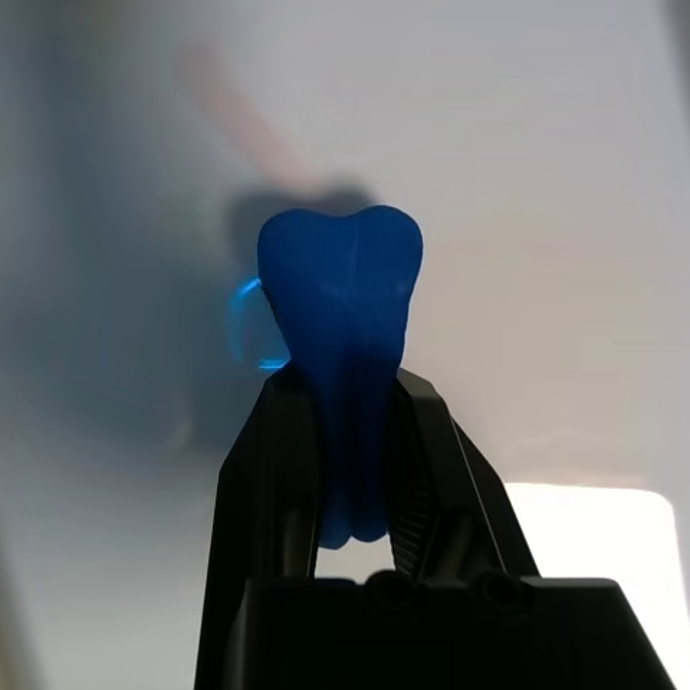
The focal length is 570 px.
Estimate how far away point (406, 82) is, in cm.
14.9
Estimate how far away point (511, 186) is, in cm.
15.6
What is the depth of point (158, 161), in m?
0.146
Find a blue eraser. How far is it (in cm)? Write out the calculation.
Position in the image: (337, 276)
Edges: (338, 218), (354, 536)
Span in the image = √((354 − 338)² + (536 − 218)²) = 318 px
True span ≈ 7.1 cm
Distance = focal length × true span / span in the image = 570 × 7.1 / 318 = 12.7 cm
